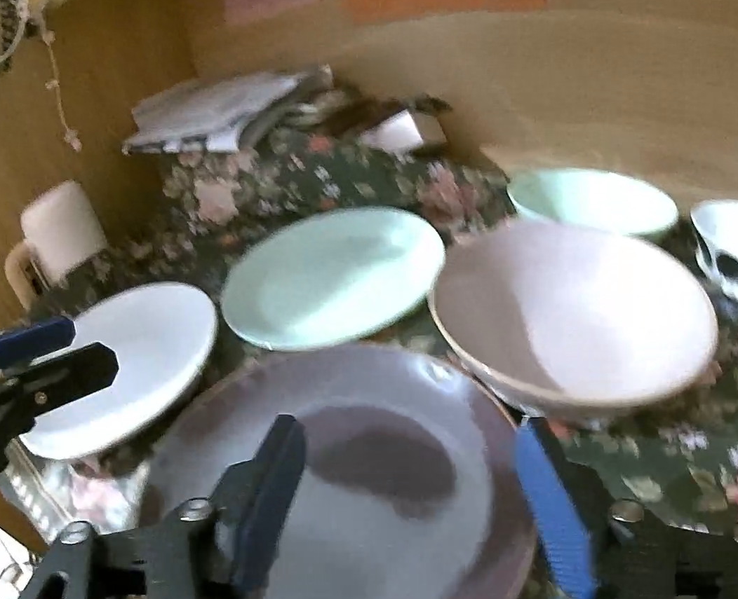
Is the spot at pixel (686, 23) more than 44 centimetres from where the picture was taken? no
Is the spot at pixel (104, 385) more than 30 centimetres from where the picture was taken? no
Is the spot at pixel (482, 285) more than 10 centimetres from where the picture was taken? yes
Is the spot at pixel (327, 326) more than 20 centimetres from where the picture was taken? yes
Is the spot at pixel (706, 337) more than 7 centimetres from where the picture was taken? yes
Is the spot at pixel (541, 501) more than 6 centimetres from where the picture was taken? yes
